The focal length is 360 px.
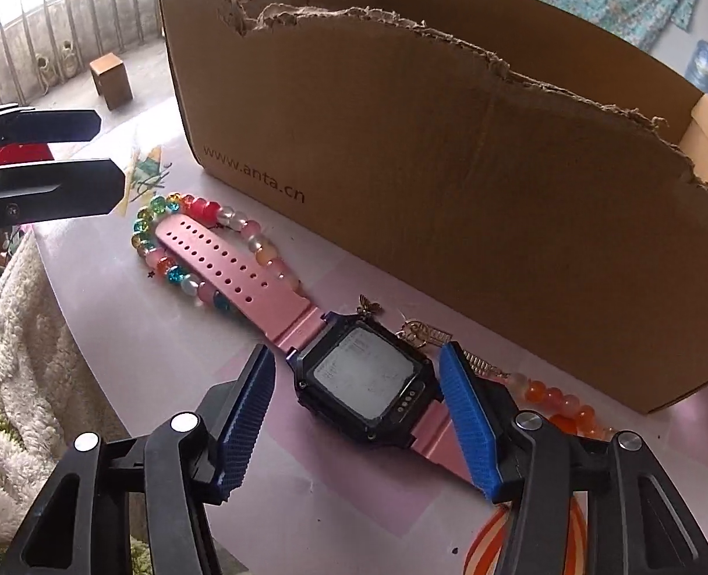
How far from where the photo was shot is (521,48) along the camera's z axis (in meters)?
0.194

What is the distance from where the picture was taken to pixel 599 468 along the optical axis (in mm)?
62

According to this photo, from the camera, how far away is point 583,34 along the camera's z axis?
0.162m

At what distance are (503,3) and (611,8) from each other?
1.974 meters

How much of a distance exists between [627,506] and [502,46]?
0.273 metres

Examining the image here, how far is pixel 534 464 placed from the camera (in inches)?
2.43

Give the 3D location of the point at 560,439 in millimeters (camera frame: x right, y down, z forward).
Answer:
(46, 35, 67)

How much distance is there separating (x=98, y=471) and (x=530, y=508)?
9.1 cm

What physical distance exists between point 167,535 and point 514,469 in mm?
71

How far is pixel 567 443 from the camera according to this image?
0.065 meters

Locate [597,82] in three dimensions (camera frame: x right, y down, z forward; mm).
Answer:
(171, -141, 178)

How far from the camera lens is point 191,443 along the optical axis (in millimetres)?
71

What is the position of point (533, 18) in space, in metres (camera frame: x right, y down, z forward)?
(0.125, -0.185, 0.174)

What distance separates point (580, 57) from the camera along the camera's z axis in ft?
0.572

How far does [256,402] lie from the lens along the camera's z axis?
0.098 metres

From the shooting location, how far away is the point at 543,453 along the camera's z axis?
64mm
